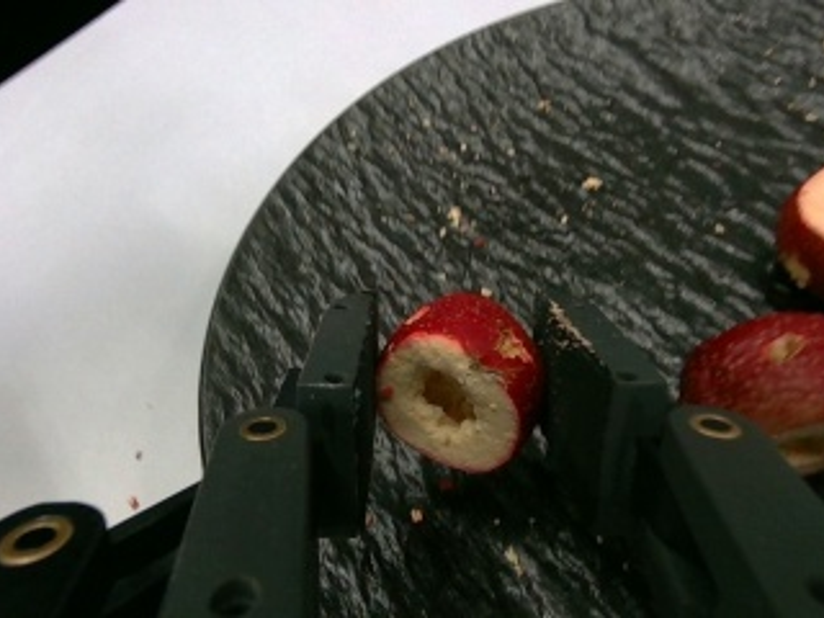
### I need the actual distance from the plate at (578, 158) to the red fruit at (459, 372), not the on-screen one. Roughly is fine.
around 10 cm

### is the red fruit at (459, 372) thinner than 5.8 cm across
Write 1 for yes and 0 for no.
1

